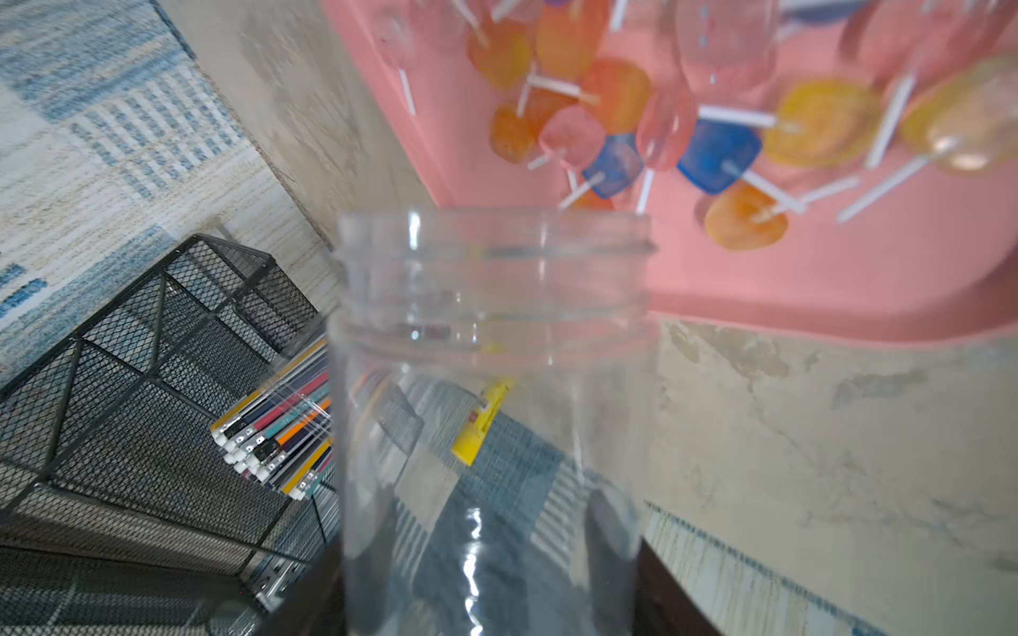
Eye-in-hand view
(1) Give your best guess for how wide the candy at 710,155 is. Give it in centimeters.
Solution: Maybe 1.9 cm.
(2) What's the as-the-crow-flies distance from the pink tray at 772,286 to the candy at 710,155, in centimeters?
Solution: About 5.9 cm apart.
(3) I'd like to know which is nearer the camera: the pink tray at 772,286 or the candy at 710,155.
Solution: The candy is closer.
